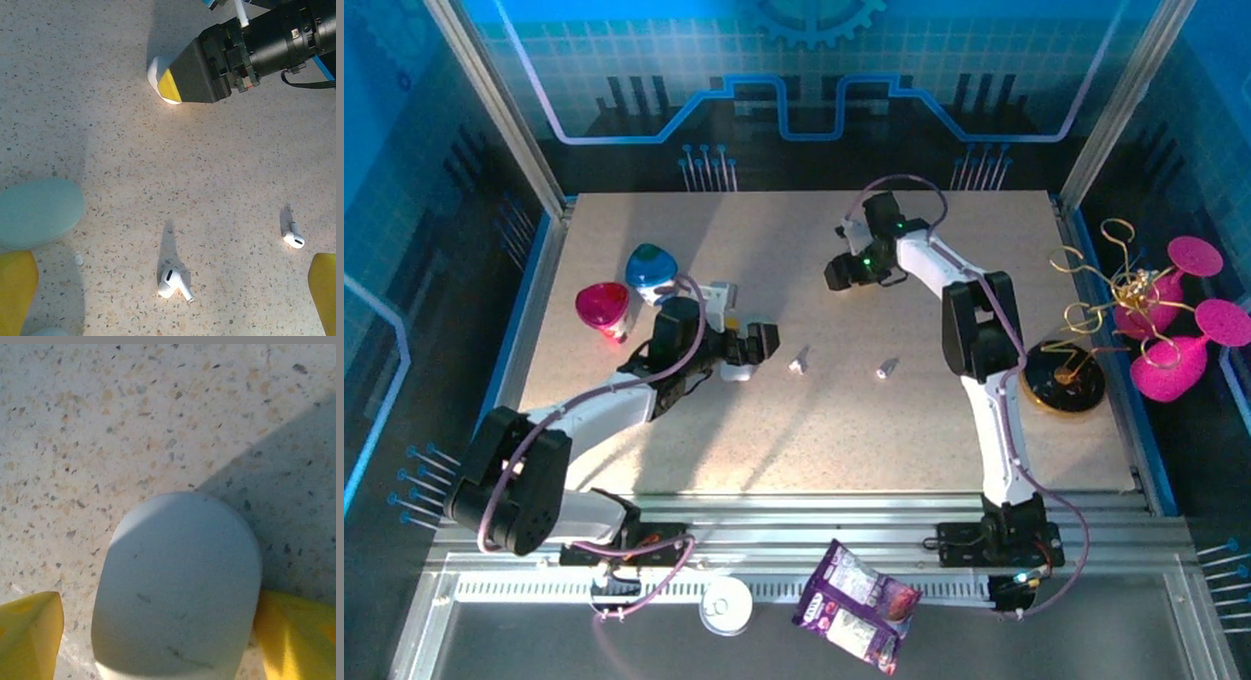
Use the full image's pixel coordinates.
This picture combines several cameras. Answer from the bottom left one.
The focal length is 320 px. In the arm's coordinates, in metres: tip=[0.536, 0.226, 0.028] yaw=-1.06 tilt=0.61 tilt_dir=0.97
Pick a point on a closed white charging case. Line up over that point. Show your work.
Closed white charging case: at (176, 592)
Going straight down, the gripper lands at: (158, 607)
Gap right in the image ~ 0.010 m
Gap up in the image ~ 0.009 m
Image right, in the arm's axes = (cos(yaw), sin(yaw)) = (cos(-1.06), sin(-1.06)) = (0.489, -0.872)
Image up, in the arm's axes = (-sin(yaw), cos(yaw)) = (0.872, 0.489)
Move = gap right * image right + gap up * image up = 0.010 * (0.489, -0.872) + 0.009 * (0.872, 0.489) = (0.013, -0.004) m
Target = tip + move = (0.536, 0.226) + (0.013, -0.004) = (0.549, 0.222) m
Distance to move = sqrt(0.013**2 + (-0.004)**2) = 0.014 m
Lined up already (within 0.02 m)? 0.014 < 0.02, so yes
